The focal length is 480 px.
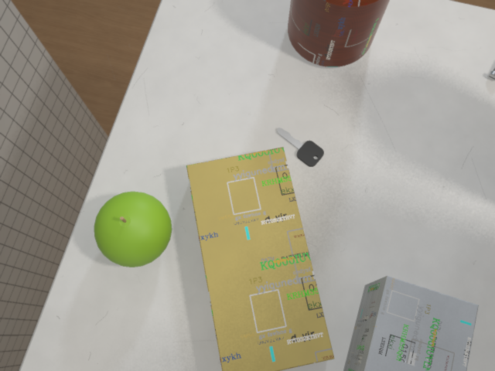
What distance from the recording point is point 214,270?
0.385m

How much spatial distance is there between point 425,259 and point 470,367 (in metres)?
0.093

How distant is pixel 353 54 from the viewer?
1.503 feet

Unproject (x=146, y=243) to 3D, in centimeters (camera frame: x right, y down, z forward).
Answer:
(-7.9, 4.6, 37.7)

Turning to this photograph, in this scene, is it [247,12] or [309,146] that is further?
[247,12]

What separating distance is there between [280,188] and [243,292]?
0.092 m

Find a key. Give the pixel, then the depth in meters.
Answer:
[304, 149], 0.451 meters

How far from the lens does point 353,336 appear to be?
1.299 feet

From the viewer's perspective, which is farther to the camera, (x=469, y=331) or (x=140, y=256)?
(x=140, y=256)

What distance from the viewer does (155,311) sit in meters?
0.411

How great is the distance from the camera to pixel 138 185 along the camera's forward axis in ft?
1.458

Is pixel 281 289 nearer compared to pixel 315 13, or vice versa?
pixel 281 289

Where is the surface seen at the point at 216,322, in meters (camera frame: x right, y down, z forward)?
(-0.024, 0.107, 0.373)

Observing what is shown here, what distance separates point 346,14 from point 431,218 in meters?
0.195

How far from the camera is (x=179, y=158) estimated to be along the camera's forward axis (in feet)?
1.484

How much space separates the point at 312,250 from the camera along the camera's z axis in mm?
426

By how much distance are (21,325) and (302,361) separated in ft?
2.986

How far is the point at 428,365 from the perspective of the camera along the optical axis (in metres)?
0.330
